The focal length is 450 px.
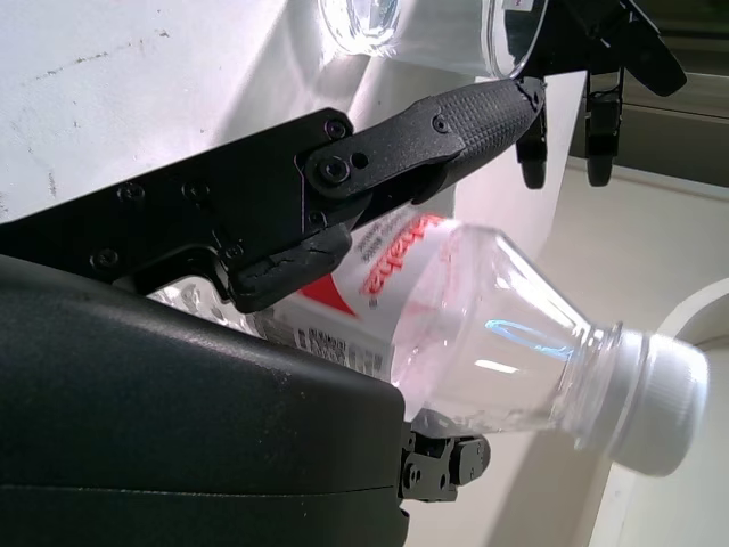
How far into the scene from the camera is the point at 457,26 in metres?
0.200

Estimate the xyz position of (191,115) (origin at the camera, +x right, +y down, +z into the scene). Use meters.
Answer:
(-0.068, -0.059, 0.167)

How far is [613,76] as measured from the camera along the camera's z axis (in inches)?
11.88

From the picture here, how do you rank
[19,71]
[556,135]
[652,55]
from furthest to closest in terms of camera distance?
[556,135], [652,55], [19,71]

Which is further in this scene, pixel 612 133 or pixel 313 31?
pixel 612 133

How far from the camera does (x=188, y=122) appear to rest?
0.545 ft

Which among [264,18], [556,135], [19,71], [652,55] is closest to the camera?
[19,71]

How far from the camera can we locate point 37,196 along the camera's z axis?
133mm

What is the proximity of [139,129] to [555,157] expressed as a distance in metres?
0.841

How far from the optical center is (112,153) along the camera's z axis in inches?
5.79

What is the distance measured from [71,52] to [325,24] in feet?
0.378

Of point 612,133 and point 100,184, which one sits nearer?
point 100,184

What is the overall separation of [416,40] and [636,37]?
0.422 ft

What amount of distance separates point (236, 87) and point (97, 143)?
5.9cm

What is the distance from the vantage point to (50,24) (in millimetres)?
121

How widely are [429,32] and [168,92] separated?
0.121 metres

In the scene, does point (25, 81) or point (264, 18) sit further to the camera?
point (264, 18)

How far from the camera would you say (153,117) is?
15.4cm

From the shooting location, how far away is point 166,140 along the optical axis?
0.162 m

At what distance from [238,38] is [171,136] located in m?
0.047

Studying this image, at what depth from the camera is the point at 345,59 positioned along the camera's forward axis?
22.9 centimetres

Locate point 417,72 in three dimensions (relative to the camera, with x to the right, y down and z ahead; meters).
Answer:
(0.029, -0.134, 0.297)

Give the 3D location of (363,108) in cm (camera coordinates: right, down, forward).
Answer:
(-0.6, -9.5, 25.7)
